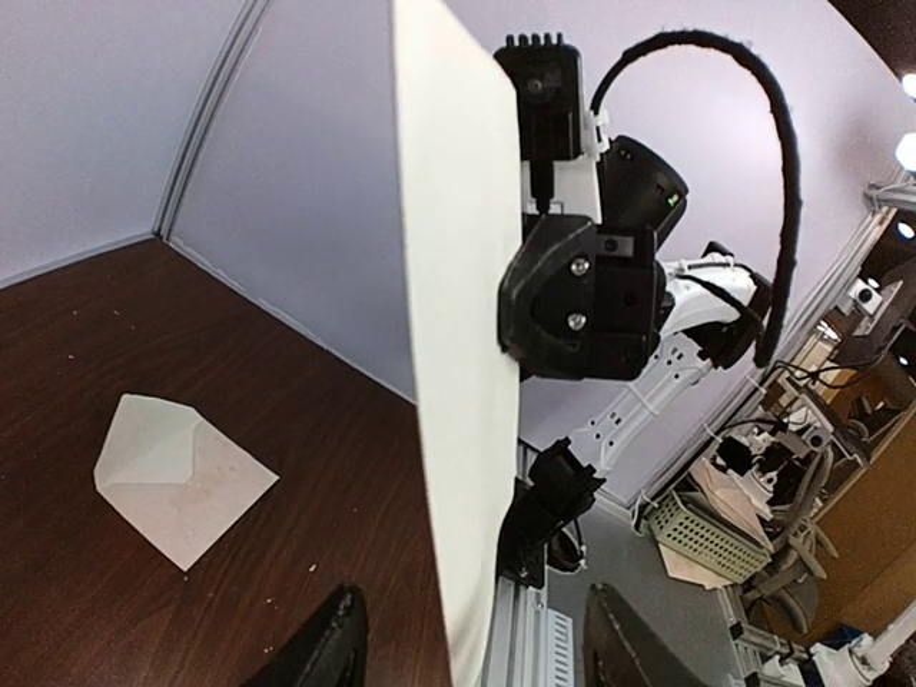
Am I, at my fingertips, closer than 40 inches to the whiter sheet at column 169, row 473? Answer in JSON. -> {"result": true}
